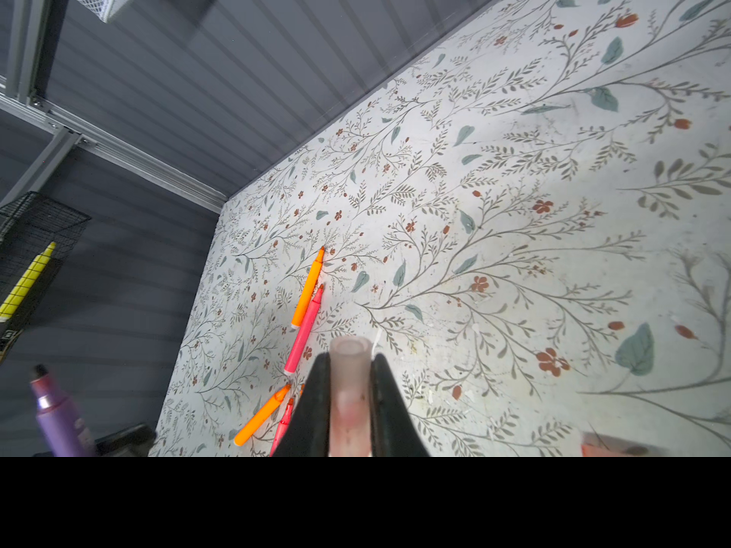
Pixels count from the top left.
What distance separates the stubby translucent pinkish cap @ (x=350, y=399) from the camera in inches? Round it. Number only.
3
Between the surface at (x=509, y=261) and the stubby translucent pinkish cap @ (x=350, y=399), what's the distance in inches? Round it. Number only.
9
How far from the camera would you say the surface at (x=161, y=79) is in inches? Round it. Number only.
21
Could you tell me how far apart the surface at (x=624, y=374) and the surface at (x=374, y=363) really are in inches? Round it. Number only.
8
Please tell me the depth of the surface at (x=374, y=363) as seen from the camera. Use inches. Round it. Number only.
3
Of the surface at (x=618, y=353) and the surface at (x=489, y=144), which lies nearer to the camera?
surface at (x=618, y=353)
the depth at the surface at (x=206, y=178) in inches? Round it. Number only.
31
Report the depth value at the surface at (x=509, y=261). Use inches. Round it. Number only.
10
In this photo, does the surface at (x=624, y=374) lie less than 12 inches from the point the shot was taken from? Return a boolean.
true
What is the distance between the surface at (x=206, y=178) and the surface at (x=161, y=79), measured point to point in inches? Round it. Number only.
12
